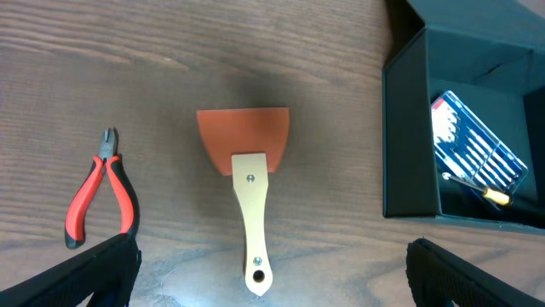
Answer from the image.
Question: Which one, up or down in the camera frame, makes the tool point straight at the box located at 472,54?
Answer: up

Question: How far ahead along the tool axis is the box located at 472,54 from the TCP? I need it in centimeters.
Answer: 24.0

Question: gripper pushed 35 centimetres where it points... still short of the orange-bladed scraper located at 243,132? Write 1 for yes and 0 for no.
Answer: 0

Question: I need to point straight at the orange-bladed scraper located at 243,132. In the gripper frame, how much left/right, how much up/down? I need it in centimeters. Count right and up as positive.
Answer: -3.2, -3.2

